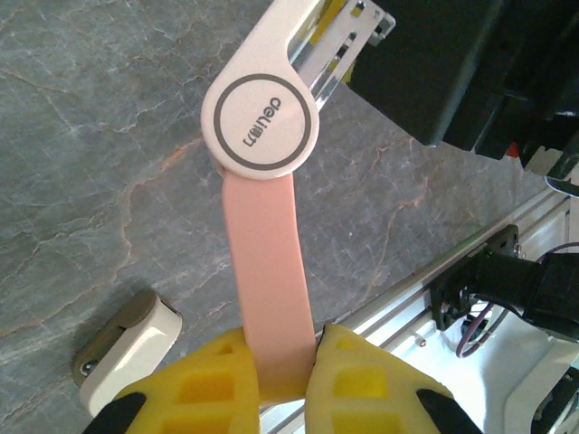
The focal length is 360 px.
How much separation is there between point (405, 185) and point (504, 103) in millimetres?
252

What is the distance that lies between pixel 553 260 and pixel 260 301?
0.417 m

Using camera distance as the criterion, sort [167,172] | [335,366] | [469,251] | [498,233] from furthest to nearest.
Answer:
[498,233] → [469,251] → [167,172] → [335,366]

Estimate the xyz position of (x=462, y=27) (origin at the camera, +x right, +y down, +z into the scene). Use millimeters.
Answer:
(47, -50, 93)

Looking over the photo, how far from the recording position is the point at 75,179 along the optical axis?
0.631ft

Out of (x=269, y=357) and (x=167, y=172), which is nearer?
(x=269, y=357)

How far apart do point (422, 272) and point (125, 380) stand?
32.2 cm

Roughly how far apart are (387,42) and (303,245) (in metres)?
0.204

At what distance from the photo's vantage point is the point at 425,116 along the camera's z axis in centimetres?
10.8

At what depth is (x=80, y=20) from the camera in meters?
0.182

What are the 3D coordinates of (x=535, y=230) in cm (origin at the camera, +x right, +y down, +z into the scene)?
(39.8, 2.0, 56.2)

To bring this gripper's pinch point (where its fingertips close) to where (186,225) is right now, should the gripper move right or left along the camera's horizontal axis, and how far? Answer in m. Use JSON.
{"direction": "left", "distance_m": 0.066}

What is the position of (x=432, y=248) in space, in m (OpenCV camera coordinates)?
(0.167, 0.034, 0.402)

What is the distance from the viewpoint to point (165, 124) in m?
0.215

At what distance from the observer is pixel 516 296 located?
399mm

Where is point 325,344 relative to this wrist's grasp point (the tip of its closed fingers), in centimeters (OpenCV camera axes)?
(0.8, -0.6, -1.3)

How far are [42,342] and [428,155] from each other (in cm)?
35.9

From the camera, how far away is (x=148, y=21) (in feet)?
0.658

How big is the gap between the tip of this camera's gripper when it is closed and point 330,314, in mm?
240

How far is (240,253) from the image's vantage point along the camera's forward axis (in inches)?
3.08

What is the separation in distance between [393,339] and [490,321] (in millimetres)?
195

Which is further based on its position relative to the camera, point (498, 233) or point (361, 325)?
point (498, 233)

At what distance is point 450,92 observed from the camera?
102mm

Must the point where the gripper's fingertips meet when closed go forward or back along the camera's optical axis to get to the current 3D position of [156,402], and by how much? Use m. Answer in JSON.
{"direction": "back", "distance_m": 0.034}

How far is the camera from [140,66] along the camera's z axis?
202 mm

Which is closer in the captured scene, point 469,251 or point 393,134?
point 393,134

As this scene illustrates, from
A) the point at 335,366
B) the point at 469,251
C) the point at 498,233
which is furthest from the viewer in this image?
the point at 498,233
